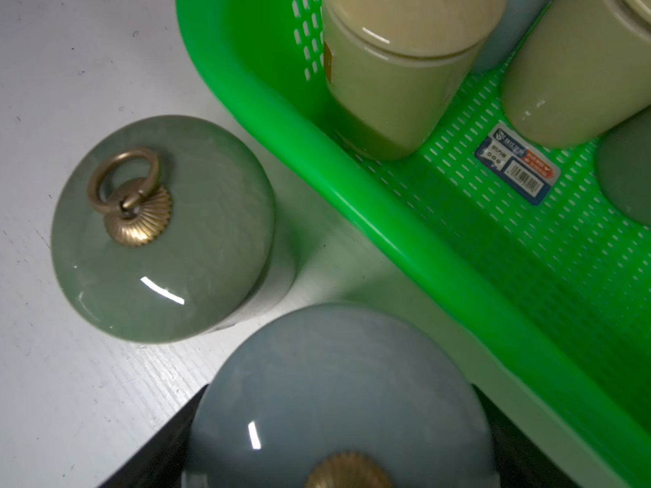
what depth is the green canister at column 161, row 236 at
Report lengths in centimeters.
9.2 cm

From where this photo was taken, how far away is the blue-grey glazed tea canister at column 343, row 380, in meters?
0.067 m

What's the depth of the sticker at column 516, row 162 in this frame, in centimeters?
18.8 cm

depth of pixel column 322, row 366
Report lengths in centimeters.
6.9 cm

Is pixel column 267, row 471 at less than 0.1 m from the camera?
Yes

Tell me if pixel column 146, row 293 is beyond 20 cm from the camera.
No

